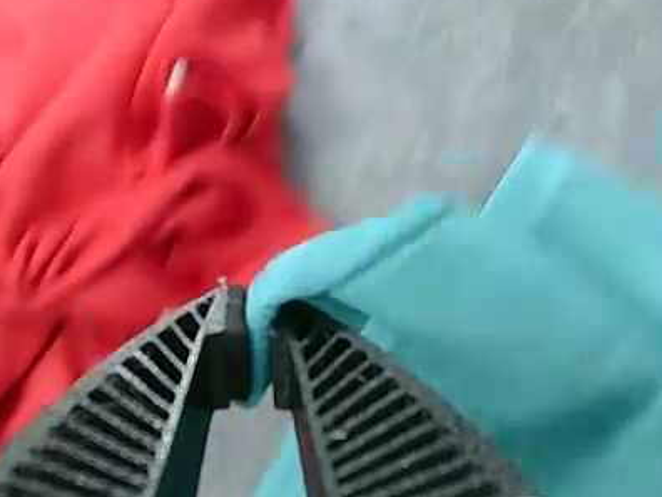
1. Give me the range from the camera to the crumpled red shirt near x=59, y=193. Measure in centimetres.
approx. 19.7cm
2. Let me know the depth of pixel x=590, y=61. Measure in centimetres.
approx. 26.0cm
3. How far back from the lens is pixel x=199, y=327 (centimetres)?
approx. 12.1cm
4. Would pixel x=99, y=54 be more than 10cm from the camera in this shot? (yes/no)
yes
